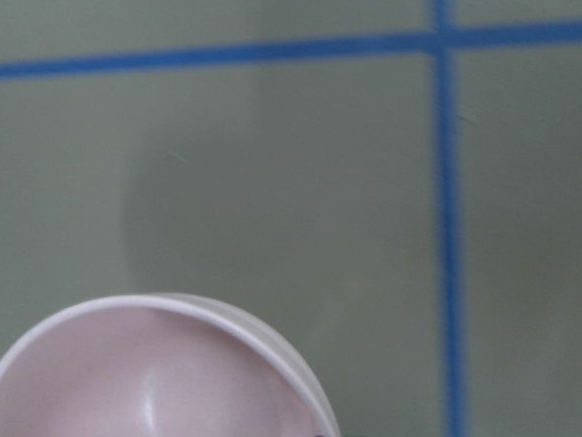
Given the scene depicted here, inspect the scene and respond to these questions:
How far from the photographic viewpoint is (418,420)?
0.24m

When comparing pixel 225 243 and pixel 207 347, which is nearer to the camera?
pixel 207 347

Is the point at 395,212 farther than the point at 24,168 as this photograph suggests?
No

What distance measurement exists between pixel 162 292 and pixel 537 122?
0.22 meters

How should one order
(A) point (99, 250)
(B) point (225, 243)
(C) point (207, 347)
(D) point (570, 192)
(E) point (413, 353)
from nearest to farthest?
(C) point (207, 347) → (D) point (570, 192) → (E) point (413, 353) → (B) point (225, 243) → (A) point (99, 250)

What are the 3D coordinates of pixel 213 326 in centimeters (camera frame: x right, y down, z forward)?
(-3.1, 4.3, 18.4)

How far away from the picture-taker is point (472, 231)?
22.3 cm

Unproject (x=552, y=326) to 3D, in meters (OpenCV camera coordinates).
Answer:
(0.125, 0.052, 0.218)

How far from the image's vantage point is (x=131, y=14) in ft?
0.85

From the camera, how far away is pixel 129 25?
26.0 cm

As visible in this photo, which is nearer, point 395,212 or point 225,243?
point 395,212

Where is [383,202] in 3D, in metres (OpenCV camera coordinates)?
(0.047, -0.008, 0.233)

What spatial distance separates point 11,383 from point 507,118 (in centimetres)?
23.4

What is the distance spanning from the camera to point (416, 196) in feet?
0.75

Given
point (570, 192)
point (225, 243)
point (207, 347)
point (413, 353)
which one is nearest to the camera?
point (207, 347)

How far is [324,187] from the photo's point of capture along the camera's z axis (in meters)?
0.24

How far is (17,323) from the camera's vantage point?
11.85 inches

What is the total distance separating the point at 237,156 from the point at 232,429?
13.5 cm

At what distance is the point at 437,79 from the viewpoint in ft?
0.72

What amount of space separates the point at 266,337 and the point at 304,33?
15.3 centimetres

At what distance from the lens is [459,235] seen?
0.23m

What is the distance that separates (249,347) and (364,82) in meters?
0.14

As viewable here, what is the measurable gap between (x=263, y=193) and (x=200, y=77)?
0.238ft
